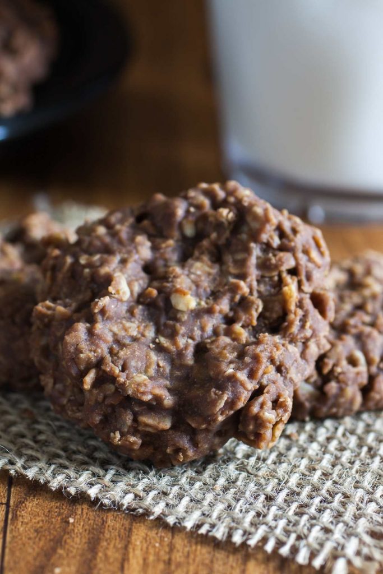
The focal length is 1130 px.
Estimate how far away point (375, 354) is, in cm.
24.6
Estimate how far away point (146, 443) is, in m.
0.224
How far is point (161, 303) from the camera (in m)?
0.231
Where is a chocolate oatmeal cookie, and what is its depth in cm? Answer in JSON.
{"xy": [184, 322], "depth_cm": 22.8}
